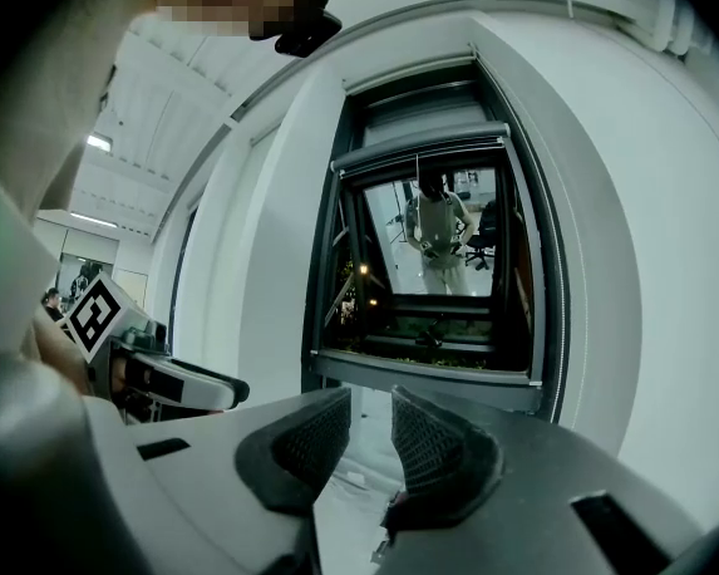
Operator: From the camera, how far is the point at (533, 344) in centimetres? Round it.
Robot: 35
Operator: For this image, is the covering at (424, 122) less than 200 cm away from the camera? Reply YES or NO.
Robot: YES
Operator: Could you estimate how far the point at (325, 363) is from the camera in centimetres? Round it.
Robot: 64
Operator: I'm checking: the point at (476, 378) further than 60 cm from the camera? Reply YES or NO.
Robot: NO
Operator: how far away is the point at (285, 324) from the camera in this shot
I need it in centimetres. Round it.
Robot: 59
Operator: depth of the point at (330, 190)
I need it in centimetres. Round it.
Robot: 78
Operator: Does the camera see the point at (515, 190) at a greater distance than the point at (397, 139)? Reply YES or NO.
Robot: NO
